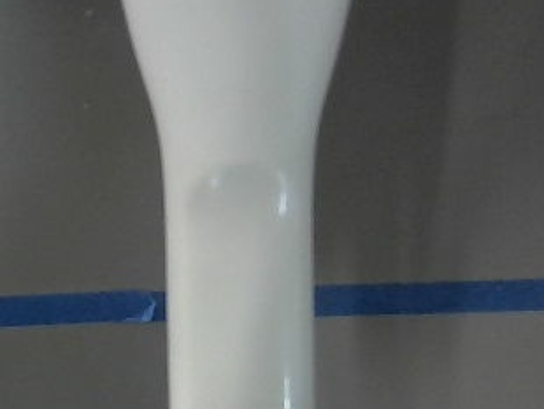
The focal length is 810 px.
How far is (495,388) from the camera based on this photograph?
0.243 m

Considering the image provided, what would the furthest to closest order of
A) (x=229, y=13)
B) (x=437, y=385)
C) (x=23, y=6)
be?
(x=437, y=385), (x=23, y=6), (x=229, y=13)

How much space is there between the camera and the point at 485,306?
23.2 cm

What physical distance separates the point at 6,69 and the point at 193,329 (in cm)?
10.3

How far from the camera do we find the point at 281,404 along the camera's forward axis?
0.426ft

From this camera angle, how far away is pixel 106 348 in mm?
230

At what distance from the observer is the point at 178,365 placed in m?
0.130

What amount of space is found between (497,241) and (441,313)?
0.98 inches

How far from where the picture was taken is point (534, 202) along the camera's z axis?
221 millimetres

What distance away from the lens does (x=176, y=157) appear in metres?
0.130

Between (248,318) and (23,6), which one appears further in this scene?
(23,6)

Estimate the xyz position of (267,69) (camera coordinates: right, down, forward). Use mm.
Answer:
(-1, -20, 127)

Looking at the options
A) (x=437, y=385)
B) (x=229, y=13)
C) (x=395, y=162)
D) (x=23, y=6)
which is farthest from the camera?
(x=437, y=385)

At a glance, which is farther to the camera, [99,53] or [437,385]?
[437,385]

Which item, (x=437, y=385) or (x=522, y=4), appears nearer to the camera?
(x=522, y=4)

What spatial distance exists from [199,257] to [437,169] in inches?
4.09

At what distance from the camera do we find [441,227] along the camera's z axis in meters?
0.222

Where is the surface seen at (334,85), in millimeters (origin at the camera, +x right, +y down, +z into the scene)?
(15, -29, 206)

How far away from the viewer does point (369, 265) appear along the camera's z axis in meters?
0.225

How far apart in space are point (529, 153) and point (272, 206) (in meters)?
0.108

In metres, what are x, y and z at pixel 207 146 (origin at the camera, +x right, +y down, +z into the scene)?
(-0.010, -0.009, 0.128)

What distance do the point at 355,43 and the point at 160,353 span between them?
10.0 cm

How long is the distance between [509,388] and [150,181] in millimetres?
122
